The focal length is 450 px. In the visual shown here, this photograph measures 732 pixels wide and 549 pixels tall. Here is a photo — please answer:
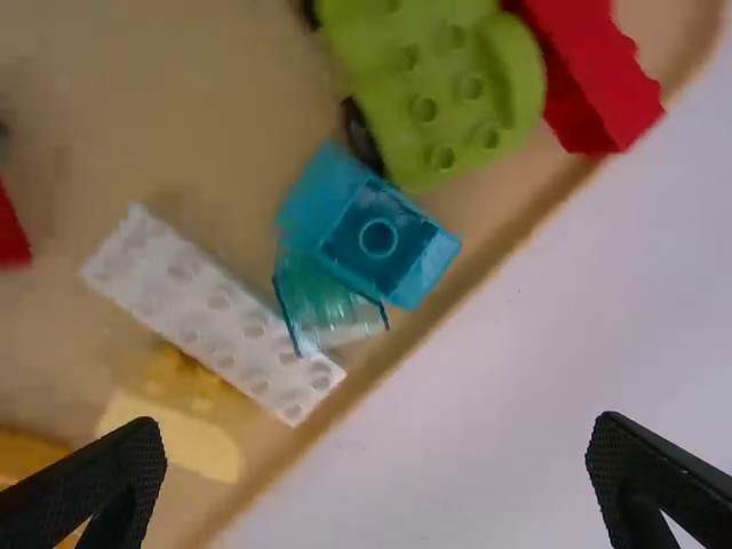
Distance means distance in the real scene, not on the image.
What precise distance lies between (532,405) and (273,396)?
0.119 m

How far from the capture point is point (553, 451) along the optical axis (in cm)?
21.9

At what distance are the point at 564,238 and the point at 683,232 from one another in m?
0.058

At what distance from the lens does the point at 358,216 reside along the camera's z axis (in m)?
0.147

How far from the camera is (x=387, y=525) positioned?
0.215 m

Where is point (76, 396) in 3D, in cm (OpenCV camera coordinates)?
(-11.4, 4.5, 16.8)

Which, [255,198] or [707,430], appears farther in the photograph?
[707,430]

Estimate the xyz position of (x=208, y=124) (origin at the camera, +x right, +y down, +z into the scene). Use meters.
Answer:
(-0.057, -0.052, 0.150)

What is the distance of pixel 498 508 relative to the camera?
0.734ft

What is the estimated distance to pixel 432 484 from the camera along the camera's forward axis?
0.212 meters

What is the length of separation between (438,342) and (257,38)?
0.132 meters

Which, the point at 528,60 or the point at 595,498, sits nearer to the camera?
the point at 528,60

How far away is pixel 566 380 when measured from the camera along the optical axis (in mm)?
208

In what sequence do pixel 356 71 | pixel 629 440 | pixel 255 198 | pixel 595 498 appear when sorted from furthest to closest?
1. pixel 595 498
2. pixel 255 198
3. pixel 356 71
4. pixel 629 440

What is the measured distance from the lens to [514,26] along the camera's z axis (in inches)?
5.18

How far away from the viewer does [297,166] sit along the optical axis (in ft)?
0.523

